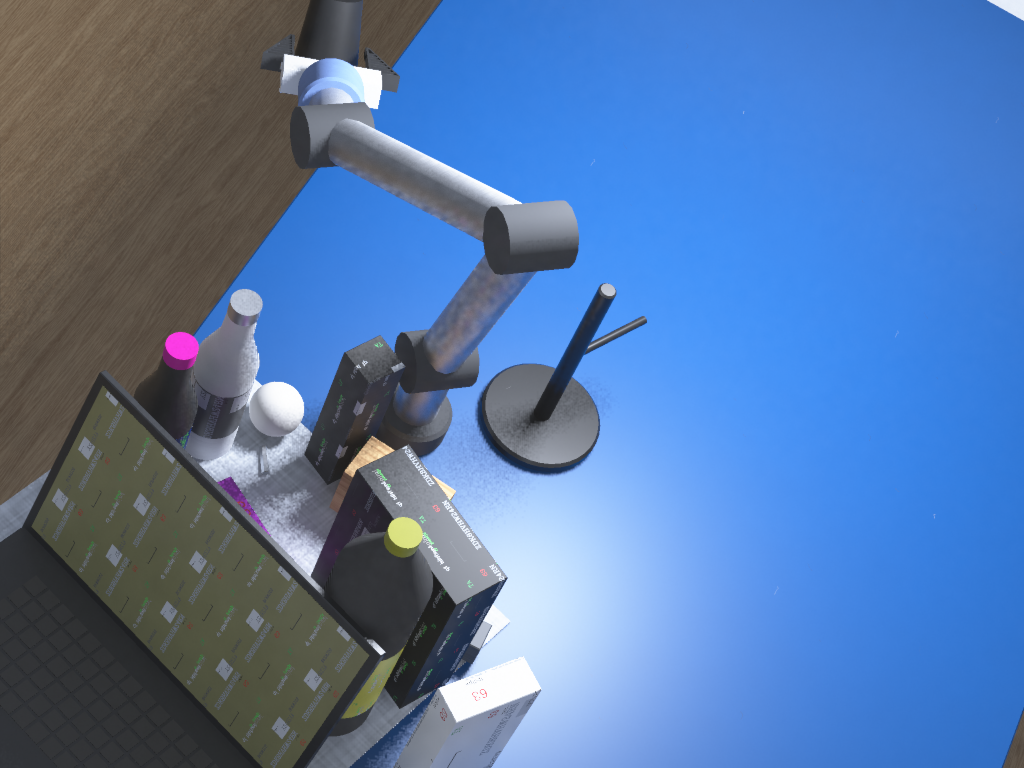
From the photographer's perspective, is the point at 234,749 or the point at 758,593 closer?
the point at 234,749

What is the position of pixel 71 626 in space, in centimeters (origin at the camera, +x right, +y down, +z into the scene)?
(-40.7, 22.4, 216.1)

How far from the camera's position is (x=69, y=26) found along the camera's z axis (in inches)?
145.28

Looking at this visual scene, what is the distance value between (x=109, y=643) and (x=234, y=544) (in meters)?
0.201

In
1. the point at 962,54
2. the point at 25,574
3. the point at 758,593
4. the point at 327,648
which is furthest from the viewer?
the point at 962,54

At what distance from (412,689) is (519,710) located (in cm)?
13.6

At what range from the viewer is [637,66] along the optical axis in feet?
9.130

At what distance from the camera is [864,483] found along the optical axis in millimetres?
2532

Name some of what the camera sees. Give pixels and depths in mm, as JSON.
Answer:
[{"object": "bottle", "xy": [225, 377], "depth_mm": 2199}]

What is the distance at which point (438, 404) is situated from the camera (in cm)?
234.5

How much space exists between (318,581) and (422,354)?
24.2cm

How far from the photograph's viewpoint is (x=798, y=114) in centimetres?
281.4

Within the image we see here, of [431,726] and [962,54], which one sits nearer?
[431,726]

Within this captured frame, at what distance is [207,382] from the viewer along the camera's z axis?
2.211m

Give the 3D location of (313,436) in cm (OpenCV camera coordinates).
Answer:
(-19.7, 5.2, 231.8)

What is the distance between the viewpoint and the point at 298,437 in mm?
2359

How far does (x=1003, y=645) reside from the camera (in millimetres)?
2464

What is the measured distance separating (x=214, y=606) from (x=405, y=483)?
0.666 feet
